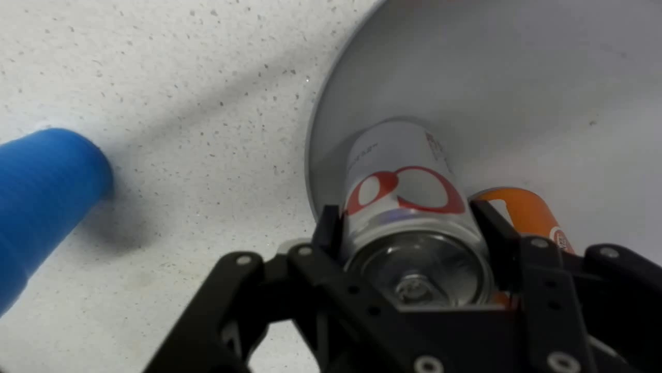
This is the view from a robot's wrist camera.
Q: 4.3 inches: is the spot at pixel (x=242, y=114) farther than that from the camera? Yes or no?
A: yes
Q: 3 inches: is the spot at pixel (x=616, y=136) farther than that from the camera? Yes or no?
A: yes
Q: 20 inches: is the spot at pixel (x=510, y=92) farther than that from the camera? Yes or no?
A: no
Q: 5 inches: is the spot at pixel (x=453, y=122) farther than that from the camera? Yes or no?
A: yes
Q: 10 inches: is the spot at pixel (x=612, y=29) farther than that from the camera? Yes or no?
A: no
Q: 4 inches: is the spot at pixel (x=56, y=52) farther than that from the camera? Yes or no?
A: yes
